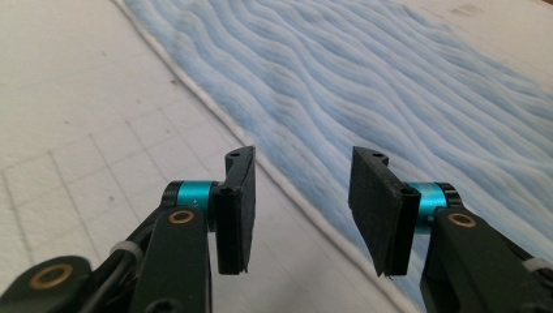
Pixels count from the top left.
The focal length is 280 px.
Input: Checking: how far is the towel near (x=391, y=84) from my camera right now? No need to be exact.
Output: About 22 centimeters.
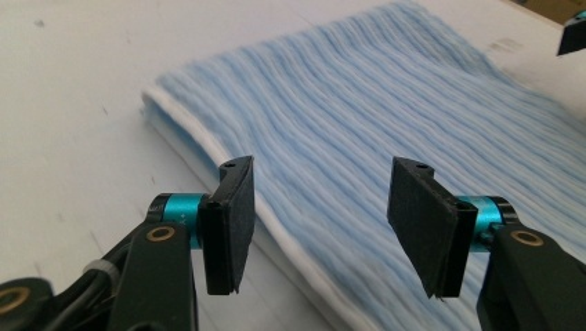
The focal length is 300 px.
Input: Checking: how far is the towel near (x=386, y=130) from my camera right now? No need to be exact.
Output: About 20 centimeters.
